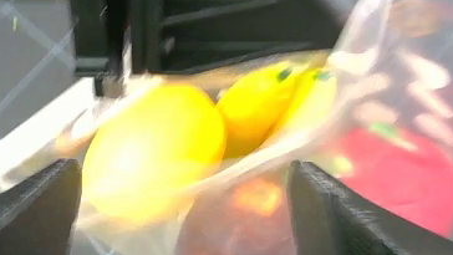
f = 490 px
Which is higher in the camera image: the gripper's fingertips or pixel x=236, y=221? The gripper's fingertips.
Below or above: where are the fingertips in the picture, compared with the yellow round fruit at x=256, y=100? Below.
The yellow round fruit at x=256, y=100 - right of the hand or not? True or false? True.
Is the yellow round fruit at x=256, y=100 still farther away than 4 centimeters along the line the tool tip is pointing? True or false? True.
